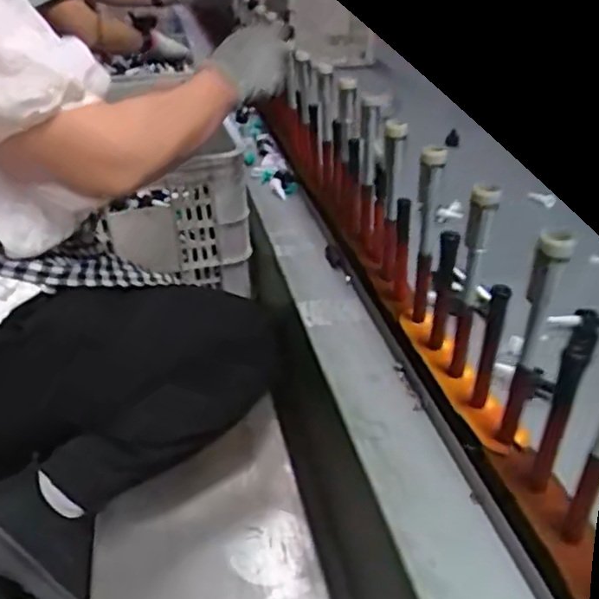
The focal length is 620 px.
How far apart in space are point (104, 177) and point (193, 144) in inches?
11.91

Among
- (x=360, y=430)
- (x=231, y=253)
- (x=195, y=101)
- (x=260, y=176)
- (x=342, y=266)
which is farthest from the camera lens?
(x=260, y=176)

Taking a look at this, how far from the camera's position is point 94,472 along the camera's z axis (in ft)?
2.504

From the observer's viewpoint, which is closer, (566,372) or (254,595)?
(566,372)

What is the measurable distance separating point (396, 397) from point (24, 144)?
18.84 inches

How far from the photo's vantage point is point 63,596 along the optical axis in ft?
2.307

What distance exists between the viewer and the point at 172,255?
107.4 cm

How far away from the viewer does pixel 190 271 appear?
42.95 inches

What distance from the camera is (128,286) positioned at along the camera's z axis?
783 millimetres

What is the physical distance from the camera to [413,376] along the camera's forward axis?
71.4 cm

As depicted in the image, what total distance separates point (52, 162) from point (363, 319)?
0.415m

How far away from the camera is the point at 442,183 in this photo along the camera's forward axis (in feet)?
3.383

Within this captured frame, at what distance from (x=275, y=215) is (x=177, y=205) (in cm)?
17.8

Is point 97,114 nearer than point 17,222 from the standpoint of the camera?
Yes

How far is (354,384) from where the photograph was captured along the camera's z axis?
721 millimetres

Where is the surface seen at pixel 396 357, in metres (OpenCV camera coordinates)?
(0.115, 0.069, 0.734)

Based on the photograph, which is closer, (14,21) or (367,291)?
(14,21)

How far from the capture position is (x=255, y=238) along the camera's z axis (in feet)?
3.516

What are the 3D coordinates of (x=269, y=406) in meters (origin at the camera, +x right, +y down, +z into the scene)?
(-0.045, 0.161, 0.935)

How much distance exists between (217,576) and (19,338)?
34.7 centimetres

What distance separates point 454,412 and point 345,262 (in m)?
0.344

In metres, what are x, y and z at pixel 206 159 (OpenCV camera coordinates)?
(-0.146, -0.220, 0.974)

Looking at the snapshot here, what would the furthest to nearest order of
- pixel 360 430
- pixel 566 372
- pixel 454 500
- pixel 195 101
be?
pixel 195 101 → pixel 360 430 → pixel 454 500 → pixel 566 372
